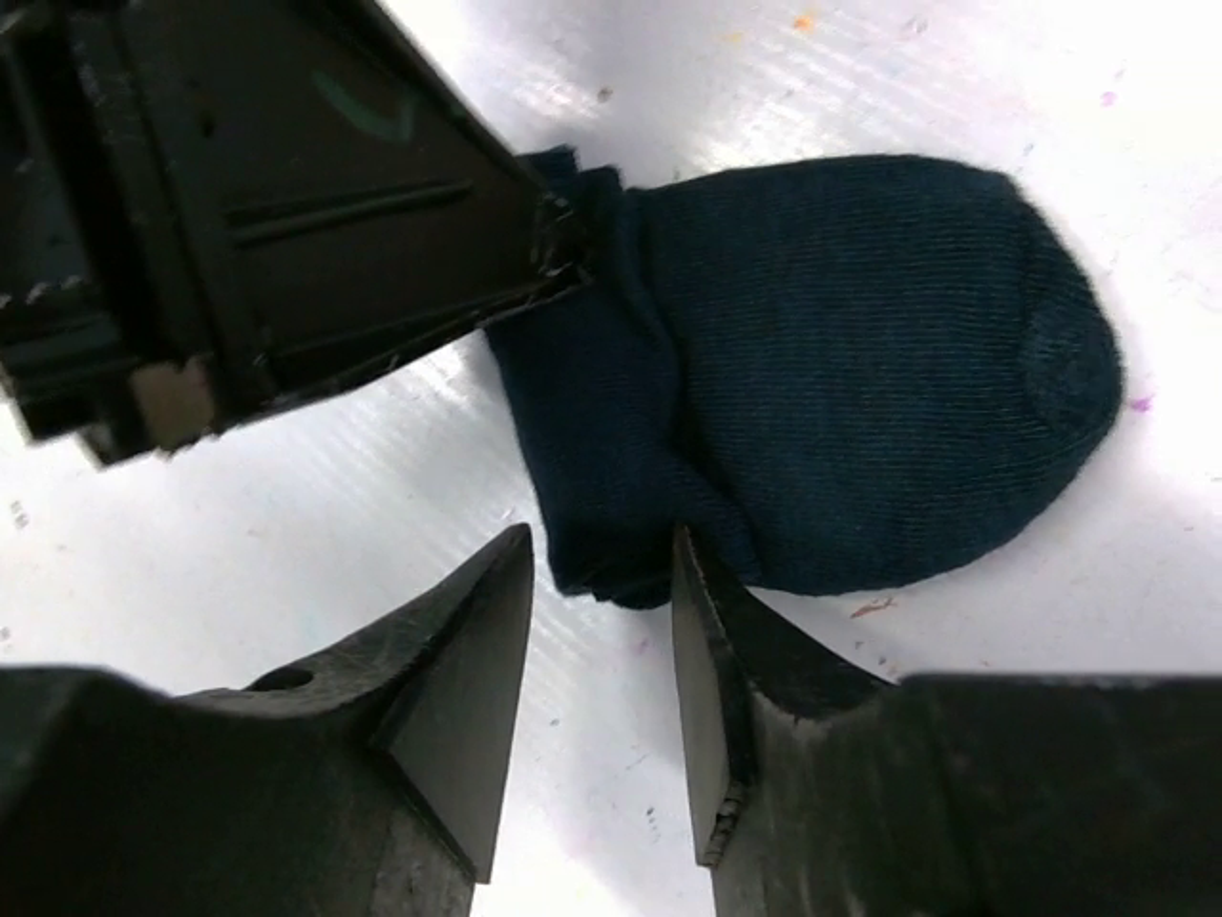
Can I get the width of the navy fabric sock? (Unit: centimetres) Answer in a sentence.
Answer:
The estimated width of the navy fabric sock is 8.3 centimetres.
What's the end-to-end length of the navy fabric sock? (Unit: centimetres) Answer in a sentence.
Answer:
In the real world, the longest dimension of the navy fabric sock is about 11.8 centimetres.
